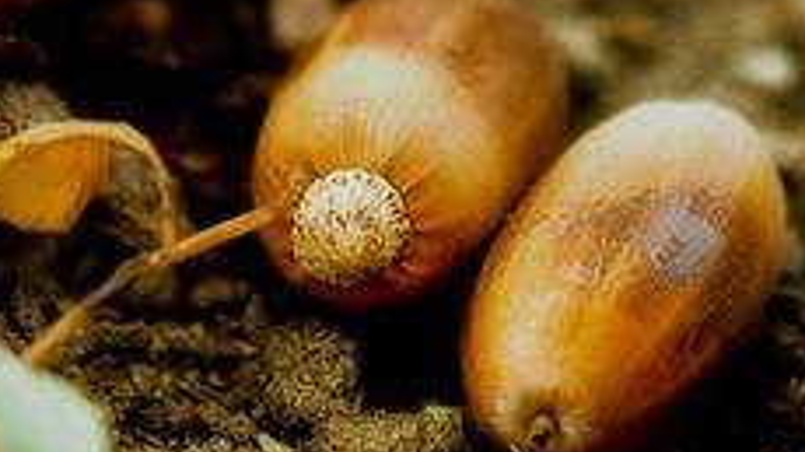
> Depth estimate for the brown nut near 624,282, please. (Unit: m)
0.166m
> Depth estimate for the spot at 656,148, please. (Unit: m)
0.175m
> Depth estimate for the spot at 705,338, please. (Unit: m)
0.168m
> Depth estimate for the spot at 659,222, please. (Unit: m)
0.169m
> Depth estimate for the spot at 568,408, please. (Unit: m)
0.164m
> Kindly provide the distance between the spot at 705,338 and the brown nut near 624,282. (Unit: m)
0.007m
